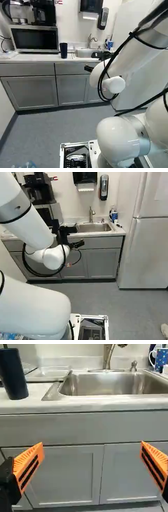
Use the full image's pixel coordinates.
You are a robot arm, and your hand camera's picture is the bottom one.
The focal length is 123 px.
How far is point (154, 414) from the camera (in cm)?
48.4
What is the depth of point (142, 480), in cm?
69.8
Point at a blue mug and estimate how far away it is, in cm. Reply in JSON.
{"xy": [163, 360], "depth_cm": 79.5}
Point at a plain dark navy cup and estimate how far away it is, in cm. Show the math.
Location: (11, 376)
Endpoints: (2, 349), (18, 399)
Size in the image = √((18 - 2)² + (399 - 349)²) = 52 px
Real size ≈ 16.9 cm
Depth = focal length × real size / size in the image = 123 × 16.9 / 52 = 40.0 cm
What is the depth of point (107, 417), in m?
0.477
